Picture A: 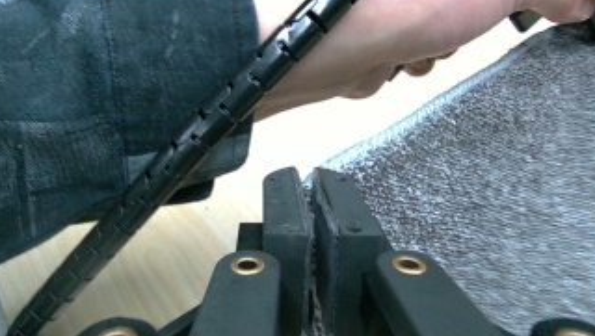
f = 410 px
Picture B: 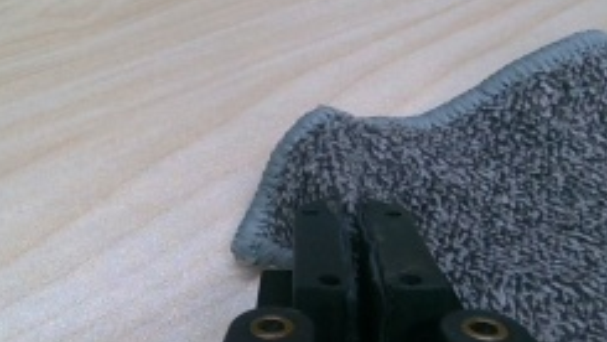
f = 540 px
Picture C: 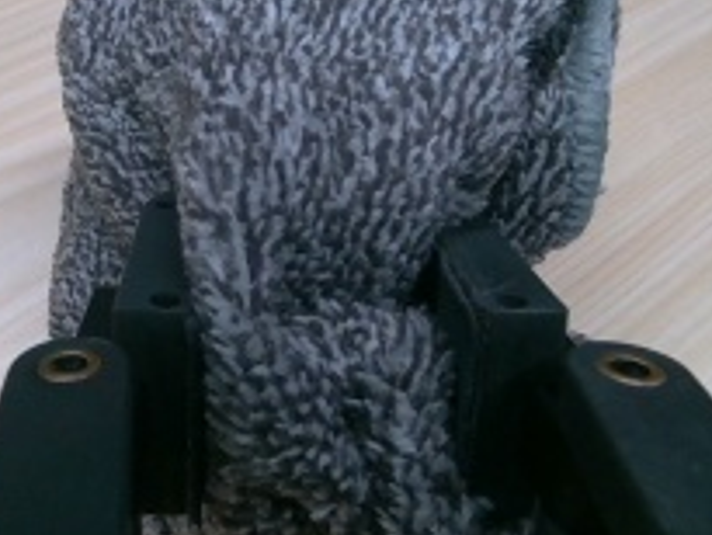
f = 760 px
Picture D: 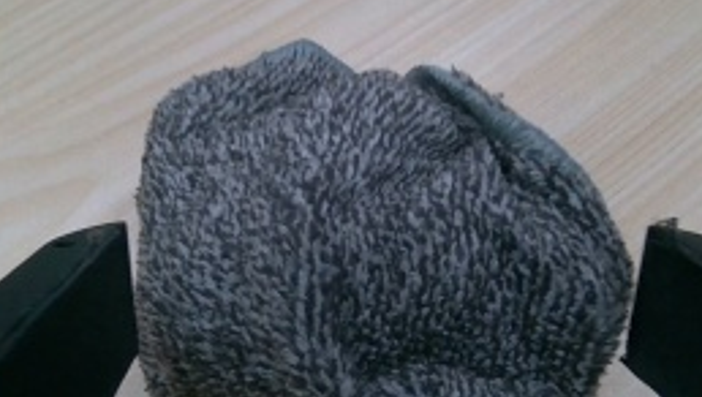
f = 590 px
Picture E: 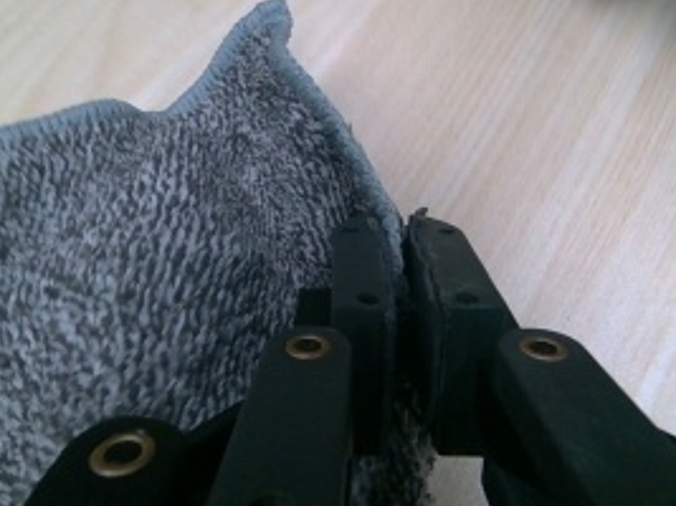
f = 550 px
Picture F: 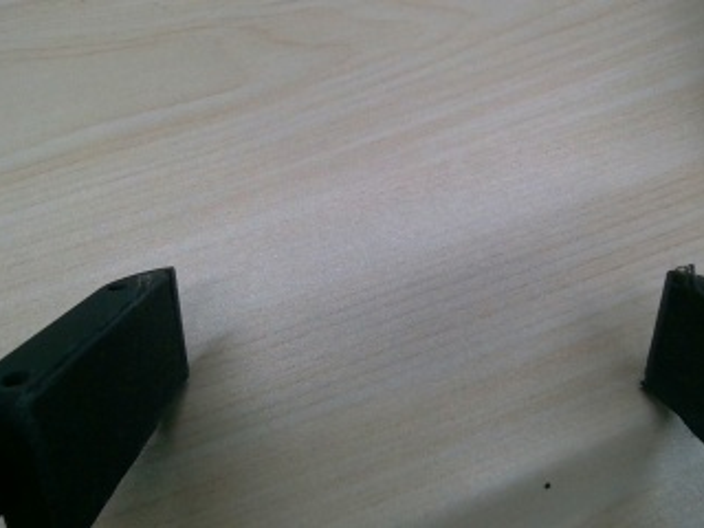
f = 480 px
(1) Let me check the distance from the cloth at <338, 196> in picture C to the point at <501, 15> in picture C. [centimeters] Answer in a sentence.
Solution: The distance is about 3.4 cm.
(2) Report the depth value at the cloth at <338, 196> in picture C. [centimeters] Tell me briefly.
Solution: 8.7 cm, roughly.
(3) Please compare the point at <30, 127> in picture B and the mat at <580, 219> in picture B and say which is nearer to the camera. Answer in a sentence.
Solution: The mat at <580, 219> in picture B is nearer the lens.
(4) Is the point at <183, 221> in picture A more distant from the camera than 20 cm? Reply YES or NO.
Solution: YES.
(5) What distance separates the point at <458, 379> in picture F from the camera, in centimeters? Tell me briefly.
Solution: 9.7 cm, roughly.
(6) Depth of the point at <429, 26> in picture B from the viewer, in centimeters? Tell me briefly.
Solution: About 16.0 cm from the camera.
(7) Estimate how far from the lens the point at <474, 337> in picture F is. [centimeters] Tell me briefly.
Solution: Around 10.1 cm.
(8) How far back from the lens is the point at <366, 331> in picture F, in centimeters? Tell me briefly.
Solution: Maybe 10.2 cm.
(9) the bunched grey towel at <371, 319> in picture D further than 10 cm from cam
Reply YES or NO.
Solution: NO.
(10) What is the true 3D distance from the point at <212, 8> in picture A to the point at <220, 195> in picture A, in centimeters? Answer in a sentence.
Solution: I'd say 15.0 cm.
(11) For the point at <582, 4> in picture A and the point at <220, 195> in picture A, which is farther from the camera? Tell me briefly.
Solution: Looks like the point at <220, 195> in picture A.
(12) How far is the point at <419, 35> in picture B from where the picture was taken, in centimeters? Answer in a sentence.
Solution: It's about 15.7 cm away.
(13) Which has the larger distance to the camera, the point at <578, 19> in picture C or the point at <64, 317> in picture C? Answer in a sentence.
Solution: That would be the point at <64, 317> in picture C.
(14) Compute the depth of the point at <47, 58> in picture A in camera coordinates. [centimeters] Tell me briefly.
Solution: 10.7 cm.
